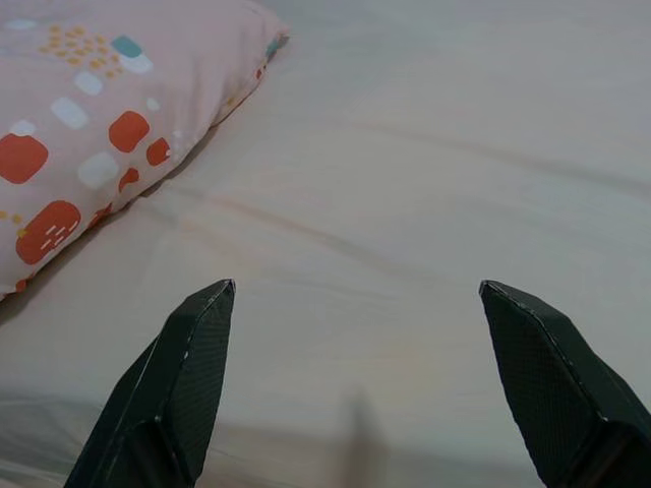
Operator: between the point at [365, 385] and the point at [544, 149] which is further from camera
Robot: The point at [544, 149].
Operator: between the point at [85, 31] and the point at [303, 247] which is further from camera
Robot: The point at [85, 31].
Operator: Tell me if the point at [388, 209] is nearer to the camera than 170 mm.
Robot: No.
Operator: Estimate how far from the lens the point at [598, 193] is.
Robot: ~320 mm.
Operator: The point at [634, 222] is how far from the camera?
Robot: ~294 mm.
